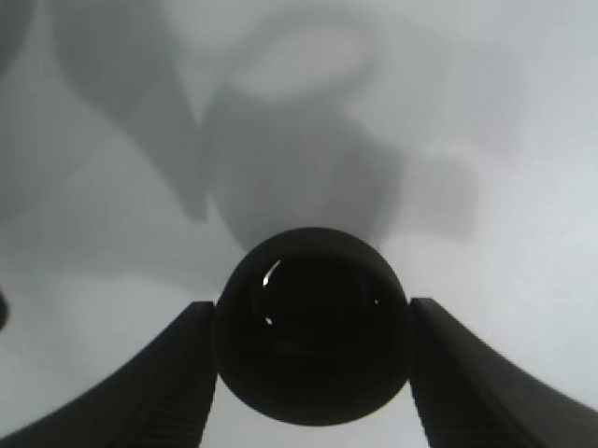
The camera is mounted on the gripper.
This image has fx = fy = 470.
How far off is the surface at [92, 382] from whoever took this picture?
172mm

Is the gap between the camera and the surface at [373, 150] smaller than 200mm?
Yes

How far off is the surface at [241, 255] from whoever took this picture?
154mm

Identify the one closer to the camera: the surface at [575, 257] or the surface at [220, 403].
The surface at [220, 403]

